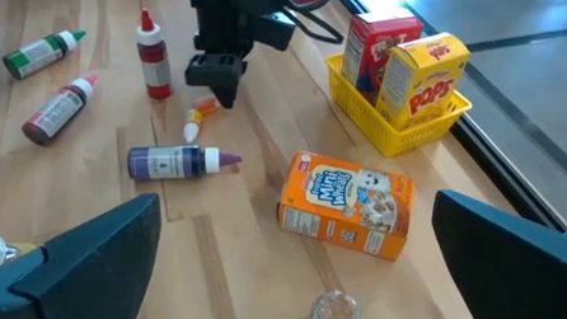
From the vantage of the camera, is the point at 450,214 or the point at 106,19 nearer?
the point at 450,214

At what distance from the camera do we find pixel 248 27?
0.463 meters

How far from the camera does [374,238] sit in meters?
0.388

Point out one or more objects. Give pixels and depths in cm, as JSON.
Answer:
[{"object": "upright red-capped bottle", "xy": [153, 51], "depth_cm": 48.8}]

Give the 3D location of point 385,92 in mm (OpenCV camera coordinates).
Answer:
(113, -75, 457)

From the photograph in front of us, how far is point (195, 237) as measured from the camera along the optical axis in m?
0.411

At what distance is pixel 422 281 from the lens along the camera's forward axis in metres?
0.395

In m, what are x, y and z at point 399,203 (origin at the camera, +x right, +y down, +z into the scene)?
(0.109, 0.041, 0.395)

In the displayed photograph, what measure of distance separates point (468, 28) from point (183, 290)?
2408 mm

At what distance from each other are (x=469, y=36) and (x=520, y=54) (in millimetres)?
270

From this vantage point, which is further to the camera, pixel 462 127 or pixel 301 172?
pixel 462 127

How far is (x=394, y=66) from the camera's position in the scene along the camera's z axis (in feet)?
1.415

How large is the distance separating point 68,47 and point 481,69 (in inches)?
78.75

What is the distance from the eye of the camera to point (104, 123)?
507mm

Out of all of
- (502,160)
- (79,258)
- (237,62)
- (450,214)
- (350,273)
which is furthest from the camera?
(502,160)

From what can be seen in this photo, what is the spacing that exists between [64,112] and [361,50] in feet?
1.167

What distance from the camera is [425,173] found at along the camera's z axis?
1.582 feet

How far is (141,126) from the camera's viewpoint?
507mm
